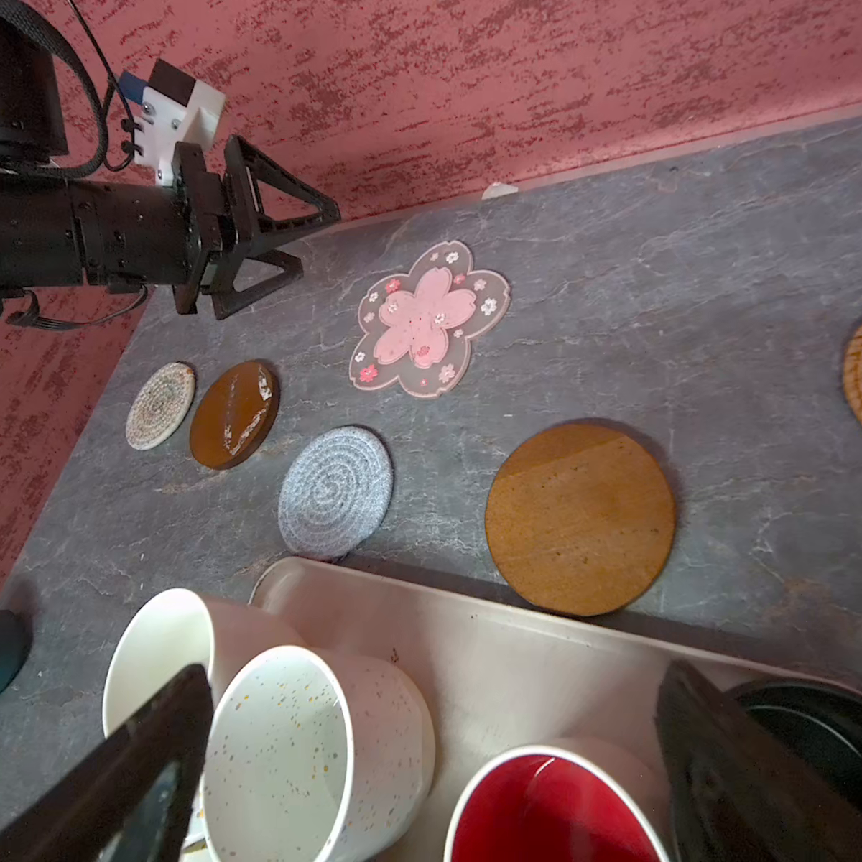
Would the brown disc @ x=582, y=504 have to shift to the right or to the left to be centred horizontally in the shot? Left
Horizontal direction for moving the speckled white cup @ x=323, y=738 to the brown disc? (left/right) Right
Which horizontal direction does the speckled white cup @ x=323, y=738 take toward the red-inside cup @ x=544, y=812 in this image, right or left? Right
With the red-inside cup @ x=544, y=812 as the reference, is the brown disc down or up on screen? Up
